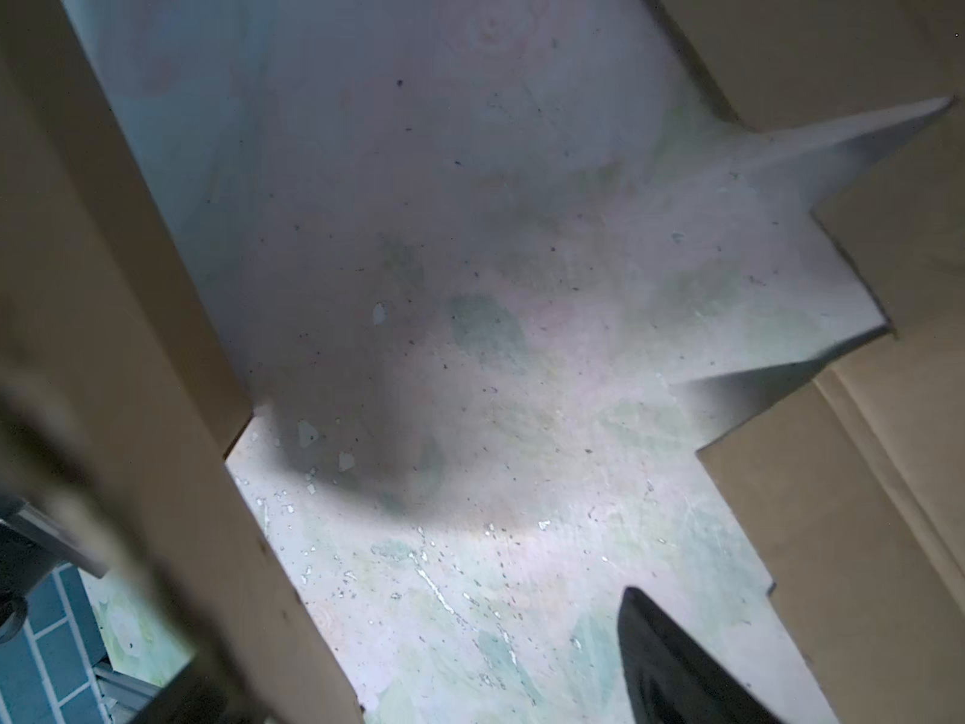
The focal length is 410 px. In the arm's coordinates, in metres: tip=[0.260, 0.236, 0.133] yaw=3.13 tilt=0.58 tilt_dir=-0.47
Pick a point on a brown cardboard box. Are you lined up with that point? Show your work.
Brown cardboard box: pixel (803, 61)
Going straight down, the gripper lands at: (563, 441)
Offset right in the picture ≈ 0.068 m
Offset up in the picture ≈ 0.134 m
Picture right, in the arm's axes = (cos(yaw), sin(yaw)) = (cos(3.13), sin(3.13)) = (-1.000, 0.012)
Picture up, in the arm's axes = (-sin(yaw), cos(yaw)) = (-0.012, -1.000)
Move = offset right * picture right + offset up * picture up = 0.068 * (-1.000, 0.012) + 0.134 * (-0.012, -1.000) = (-0.070, -0.133) m
New position = tip + move = (0.260, 0.236) + (-0.070, -0.133) = (0.190, 0.103) m
Length of the move = sqrt((-0.070)^2 + (-0.133)^2) = 0.150 m
Lined up (within 0.02 m)? 0.150 >= 0.02, so no
